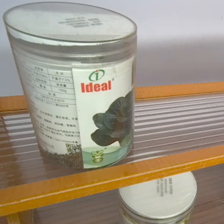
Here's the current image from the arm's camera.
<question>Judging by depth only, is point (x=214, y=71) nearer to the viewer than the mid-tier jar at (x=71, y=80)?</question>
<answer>No.</answer>
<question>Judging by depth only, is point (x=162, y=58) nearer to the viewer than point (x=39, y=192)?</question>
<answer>No.</answer>
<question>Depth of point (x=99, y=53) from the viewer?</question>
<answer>Its depth is about 6.4 inches.</answer>
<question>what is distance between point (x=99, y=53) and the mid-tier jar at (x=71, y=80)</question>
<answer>Close to 1.0 inches.</answer>
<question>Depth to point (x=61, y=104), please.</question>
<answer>Its depth is about 7.3 inches.</answer>
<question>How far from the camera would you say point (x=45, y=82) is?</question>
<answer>That's 7.1 inches.</answer>
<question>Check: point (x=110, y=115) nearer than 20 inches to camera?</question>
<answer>Yes.</answer>
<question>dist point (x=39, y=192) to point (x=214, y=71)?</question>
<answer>It's about 18.5 inches.</answer>
